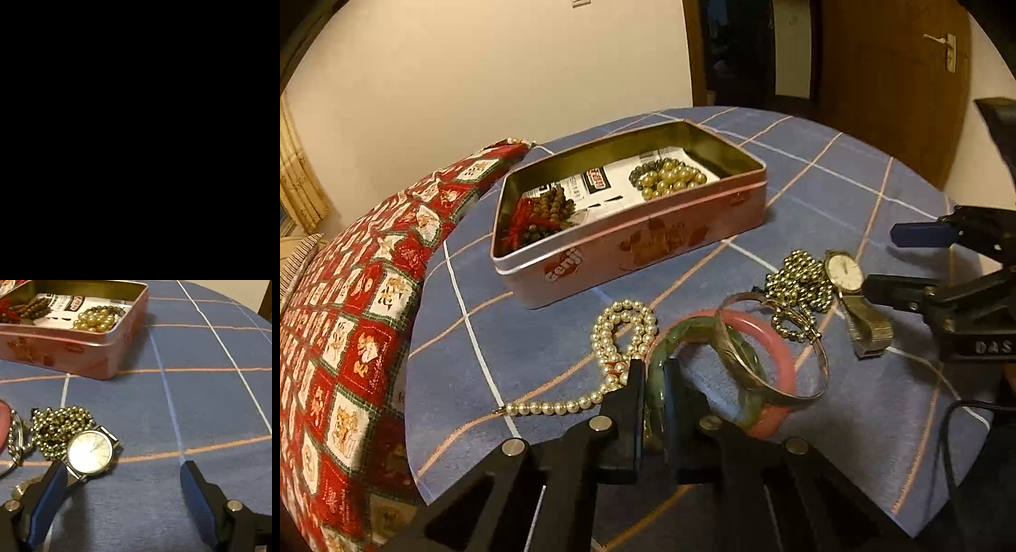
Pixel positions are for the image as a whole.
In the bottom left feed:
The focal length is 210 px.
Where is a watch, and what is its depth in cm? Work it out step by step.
Pixel: (91, 453)
Endpoints: (72, 474), (108, 431)
Span in the image = √((108 - 72)² + (474 - 431)²) = 56 px
Physical span ≈ 3.9 cm
Depth = focal length · physical span / span in the image = 210 · 3.9 / 56 = 14.6 cm
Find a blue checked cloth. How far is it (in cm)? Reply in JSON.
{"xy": [230, 400], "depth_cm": 18.0}
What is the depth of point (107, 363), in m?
0.178
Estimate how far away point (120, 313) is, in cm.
25.8
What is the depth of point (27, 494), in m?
0.080
